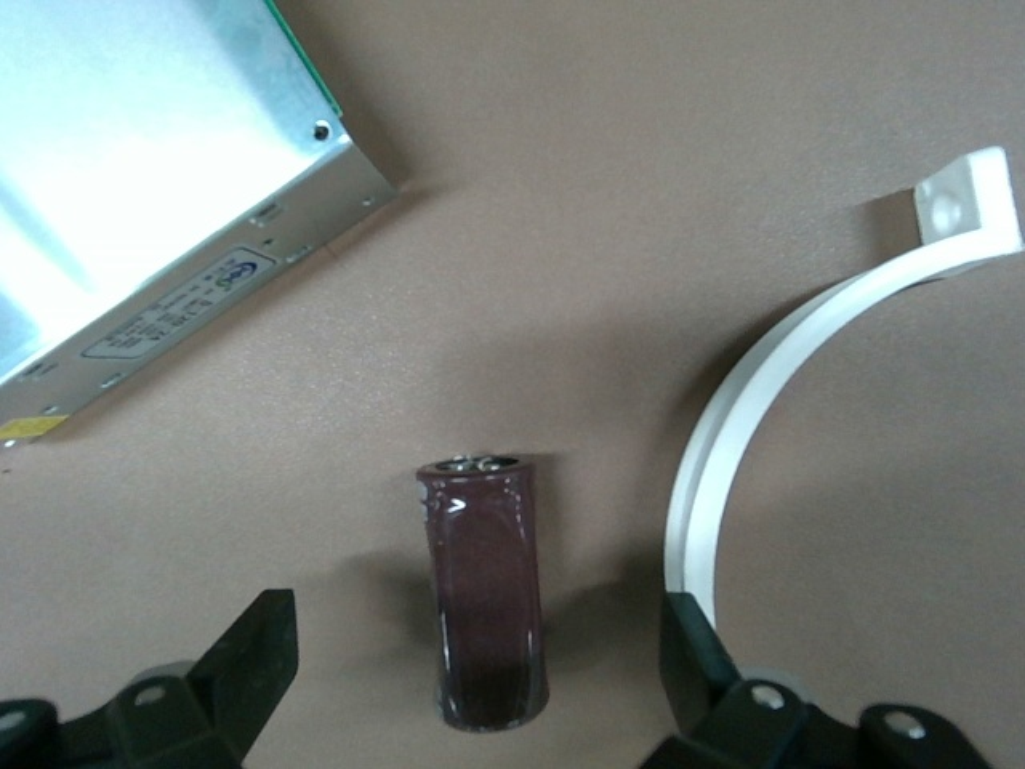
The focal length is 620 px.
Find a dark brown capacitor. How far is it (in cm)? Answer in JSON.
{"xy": [484, 601], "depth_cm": 14.8}
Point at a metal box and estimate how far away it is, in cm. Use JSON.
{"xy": [146, 210], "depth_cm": 13.4}
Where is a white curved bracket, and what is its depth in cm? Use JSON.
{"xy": [740, 404], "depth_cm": 14.1}
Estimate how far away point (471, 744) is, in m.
0.173
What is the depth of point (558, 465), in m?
0.169
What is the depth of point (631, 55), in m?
0.165
